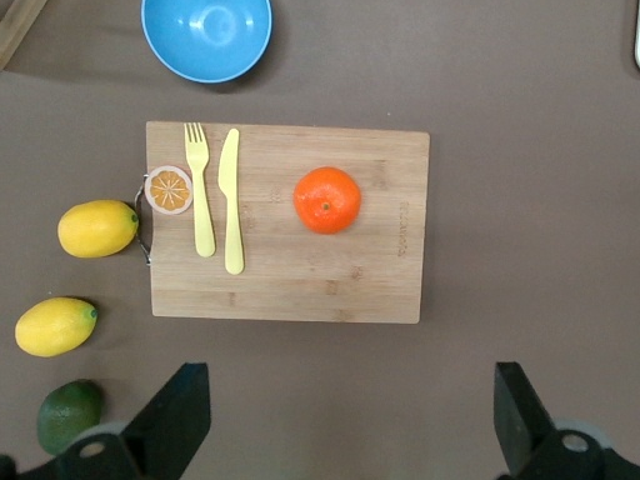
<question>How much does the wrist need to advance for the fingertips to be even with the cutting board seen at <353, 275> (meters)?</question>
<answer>~0.425 m.</answer>
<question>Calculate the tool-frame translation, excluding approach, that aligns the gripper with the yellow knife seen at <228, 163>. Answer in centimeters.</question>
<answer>17.2 cm left, 5.9 cm up.</answer>
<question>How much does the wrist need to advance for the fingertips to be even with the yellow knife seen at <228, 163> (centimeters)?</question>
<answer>~40.6 cm.</answer>
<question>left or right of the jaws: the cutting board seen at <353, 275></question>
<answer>Left.</answer>
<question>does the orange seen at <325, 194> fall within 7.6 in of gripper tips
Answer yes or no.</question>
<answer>No.</answer>
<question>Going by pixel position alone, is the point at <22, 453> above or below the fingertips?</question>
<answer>Below.</answer>
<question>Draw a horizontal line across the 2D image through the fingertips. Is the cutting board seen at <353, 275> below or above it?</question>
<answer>Above.</answer>
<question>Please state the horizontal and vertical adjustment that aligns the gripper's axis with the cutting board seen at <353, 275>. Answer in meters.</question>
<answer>0.028 m left, 0.080 m down.</answer>
